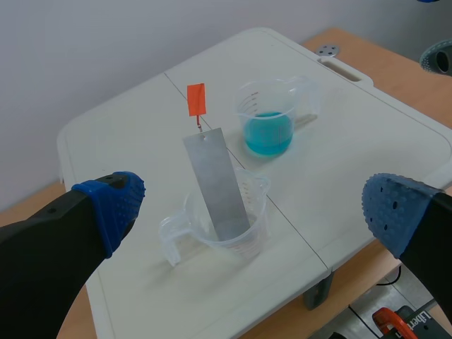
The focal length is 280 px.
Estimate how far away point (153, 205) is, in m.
0.436
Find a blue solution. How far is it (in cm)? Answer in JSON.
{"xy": [267, 135], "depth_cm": 42.0}
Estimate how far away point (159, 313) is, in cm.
33.9
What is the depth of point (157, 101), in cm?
59.5
